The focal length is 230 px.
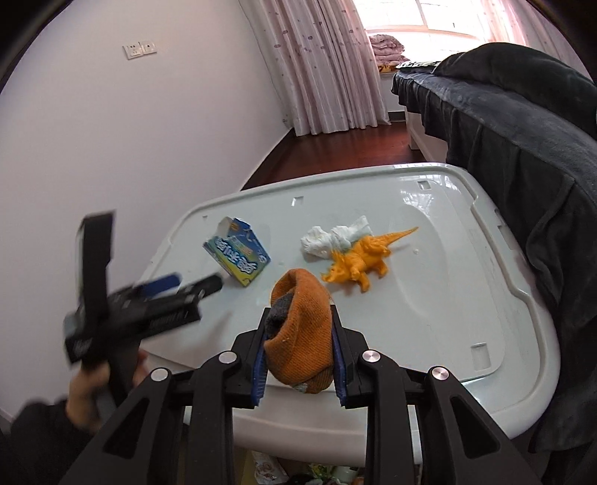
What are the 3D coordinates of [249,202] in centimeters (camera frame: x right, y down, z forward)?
(-10.7, -12.0, 46.8)

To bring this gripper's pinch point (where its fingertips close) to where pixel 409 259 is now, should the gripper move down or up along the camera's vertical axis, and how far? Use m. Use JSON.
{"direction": "up", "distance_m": 0.035}

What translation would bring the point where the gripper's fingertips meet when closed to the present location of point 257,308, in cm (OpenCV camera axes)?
(-5.4, 2.4, 14.3)

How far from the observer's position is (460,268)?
0.712ft

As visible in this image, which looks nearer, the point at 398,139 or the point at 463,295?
the point at 463,295

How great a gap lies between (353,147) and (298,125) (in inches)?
24.77

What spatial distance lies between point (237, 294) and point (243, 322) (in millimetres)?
50

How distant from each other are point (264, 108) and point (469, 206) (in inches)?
63.66

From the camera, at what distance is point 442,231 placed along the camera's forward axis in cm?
26.1

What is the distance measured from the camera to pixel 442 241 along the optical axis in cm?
25.1

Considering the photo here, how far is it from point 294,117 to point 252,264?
1.883m

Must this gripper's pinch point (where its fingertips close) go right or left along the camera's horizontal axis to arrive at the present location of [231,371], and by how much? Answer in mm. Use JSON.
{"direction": "left", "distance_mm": 25}

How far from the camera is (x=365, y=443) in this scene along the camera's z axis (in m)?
0.133

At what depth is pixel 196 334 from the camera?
26.8 cm

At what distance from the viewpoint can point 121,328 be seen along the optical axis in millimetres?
116

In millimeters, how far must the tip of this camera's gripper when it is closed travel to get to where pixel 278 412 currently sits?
116

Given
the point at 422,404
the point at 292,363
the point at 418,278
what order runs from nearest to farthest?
the point at 422,404 < the point at 292,363 < the point at 418,278

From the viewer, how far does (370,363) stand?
71 mm

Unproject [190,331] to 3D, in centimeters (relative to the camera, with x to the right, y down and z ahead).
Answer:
(-14.9, 9.9, 27.3)

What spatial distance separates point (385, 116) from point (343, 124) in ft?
1.228

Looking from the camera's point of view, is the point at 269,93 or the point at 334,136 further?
the point at 334,136

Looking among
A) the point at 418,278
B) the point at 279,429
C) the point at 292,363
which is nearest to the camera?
the point at 292,363

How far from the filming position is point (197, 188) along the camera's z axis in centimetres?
90.0

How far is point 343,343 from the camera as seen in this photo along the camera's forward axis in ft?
0.282

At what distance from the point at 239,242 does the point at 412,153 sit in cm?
134.0

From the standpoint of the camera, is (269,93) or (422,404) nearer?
(422,404)

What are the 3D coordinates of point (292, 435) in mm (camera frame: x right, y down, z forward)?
(-7, 153, 154)
